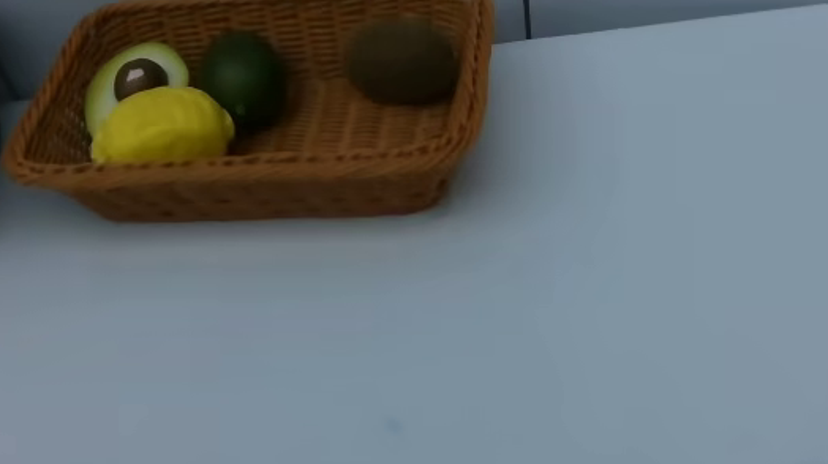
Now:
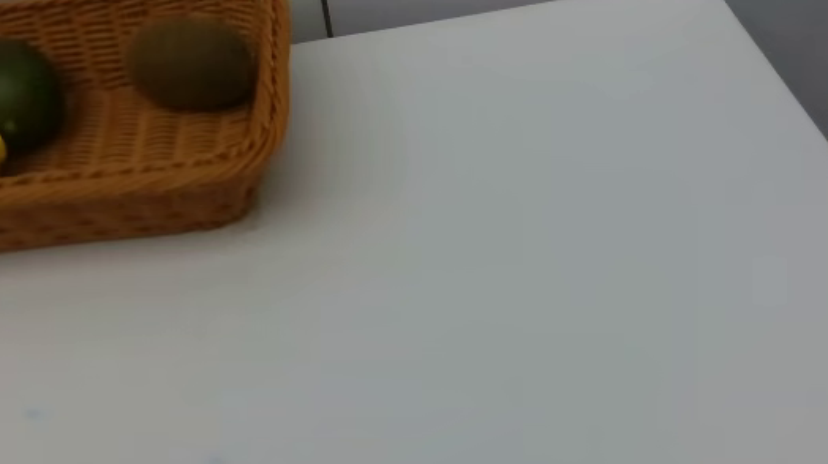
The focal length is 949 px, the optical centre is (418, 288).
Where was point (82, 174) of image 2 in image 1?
[300, 157]
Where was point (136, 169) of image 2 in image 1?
[346, 156]
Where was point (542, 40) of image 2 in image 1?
[742, 50]
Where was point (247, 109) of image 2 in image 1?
[446, 106]
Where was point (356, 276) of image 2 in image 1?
[534, 269]
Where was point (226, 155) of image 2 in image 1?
[426, 149]
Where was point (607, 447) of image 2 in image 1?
[767, 456]
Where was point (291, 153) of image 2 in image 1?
[483, 149]
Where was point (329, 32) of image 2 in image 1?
[528, 34]
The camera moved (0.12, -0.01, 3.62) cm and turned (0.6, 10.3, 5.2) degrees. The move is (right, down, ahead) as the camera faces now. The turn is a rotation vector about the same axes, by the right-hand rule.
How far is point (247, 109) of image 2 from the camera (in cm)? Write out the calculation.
Same point in image 1: (446, 106)
Lens distortion: small
With the camera's turn undone = (446, 106) rotated by (-0.6, -10.3, -5.2) degrees = (258, 120)
Shift in x = 258 − 247 = 11 px
Pixels from centre = 258 − 418 = -160 px
Depth = (focal length × move right − pixels from centre × move ahead) / shift = (949 × 0.12 − (-160) × 3.62) / 11 = (113.88 − (-579.2)) / 11 = 693.08 / 11 = 63.0 cm
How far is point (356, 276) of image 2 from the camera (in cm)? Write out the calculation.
Same point in image 1: (534, 269)
Lens distortion: small
With the camera's turn undone = (534, 269) rotated by (-0.6, -10.3, -5.2) degrees = (361, 276)
Shift in x = 361 − 356 = 5 px, too small to triangulate
Depth by eye ≈ 52.2 cm
